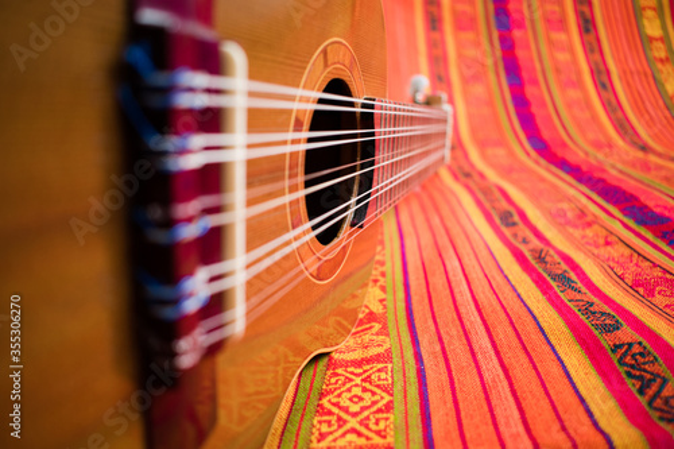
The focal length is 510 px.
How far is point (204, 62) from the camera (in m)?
0.108
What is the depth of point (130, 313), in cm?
11.4
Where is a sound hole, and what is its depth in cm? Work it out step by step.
Position in the image: (332, 166)
Edges: (325, 244), (337, 78)
Size in pixels = sqrt((337 - 325)^2 + (244 - 78)^2) = 166 px
Physical size: about 6.9 cm
Depth = focal length * physical size / size in pixels = 510 * 6.9 / 166 = 21.2 cm
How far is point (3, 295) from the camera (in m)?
0.101
